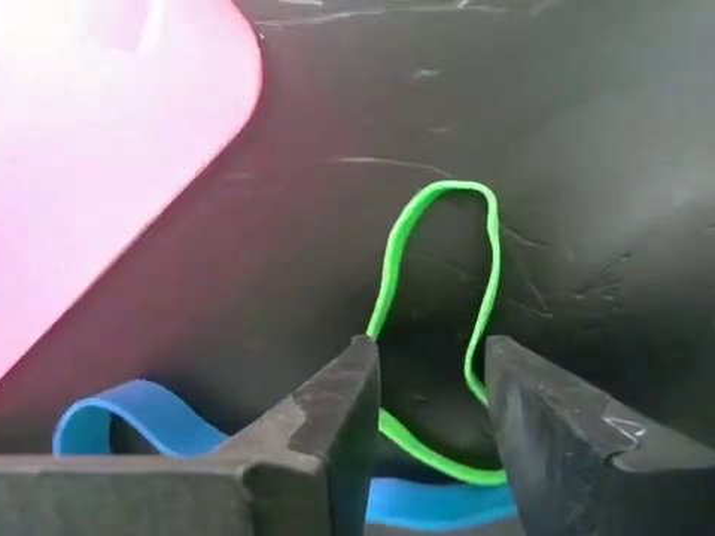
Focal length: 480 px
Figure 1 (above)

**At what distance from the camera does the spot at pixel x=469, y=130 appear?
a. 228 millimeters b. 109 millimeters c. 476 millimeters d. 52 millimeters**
b. 109 millimeters

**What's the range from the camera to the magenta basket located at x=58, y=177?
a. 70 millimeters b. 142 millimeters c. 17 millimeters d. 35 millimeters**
b. 142 millimeters

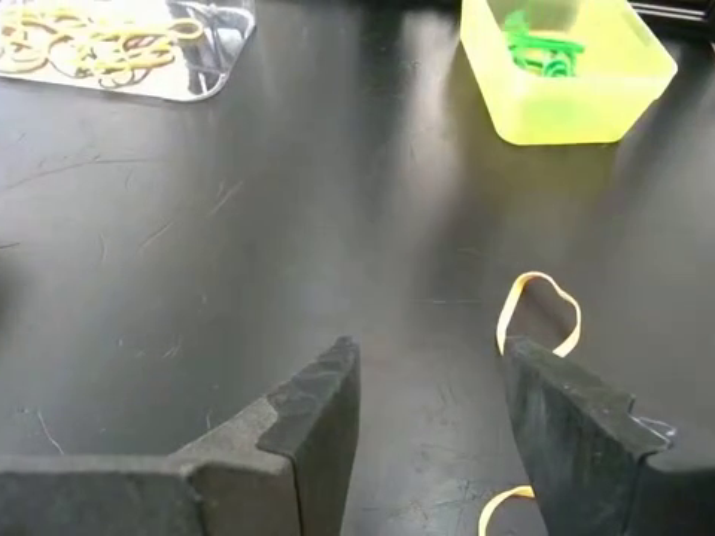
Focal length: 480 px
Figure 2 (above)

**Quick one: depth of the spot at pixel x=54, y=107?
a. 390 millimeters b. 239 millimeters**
a. 390 millimeters

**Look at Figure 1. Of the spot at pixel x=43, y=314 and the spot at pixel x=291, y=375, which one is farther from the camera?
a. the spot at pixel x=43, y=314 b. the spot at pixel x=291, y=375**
a. the spot at pixel x=43, y=314

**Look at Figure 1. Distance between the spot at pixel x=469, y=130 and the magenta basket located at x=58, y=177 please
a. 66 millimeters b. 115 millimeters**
b. 115 millimeters

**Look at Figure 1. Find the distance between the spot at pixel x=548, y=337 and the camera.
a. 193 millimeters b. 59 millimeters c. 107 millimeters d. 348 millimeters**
c. 107 millimeters

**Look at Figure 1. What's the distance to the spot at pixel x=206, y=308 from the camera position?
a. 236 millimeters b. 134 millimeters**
b. 134 millimeters

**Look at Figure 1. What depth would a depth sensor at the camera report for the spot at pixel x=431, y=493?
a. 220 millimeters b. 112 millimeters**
b. 112 millimeters

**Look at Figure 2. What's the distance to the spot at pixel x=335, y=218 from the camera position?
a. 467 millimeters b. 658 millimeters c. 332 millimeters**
c. 332 millimeters

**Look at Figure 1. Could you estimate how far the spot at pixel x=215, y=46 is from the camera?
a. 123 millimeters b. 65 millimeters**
a. 123 millimeters

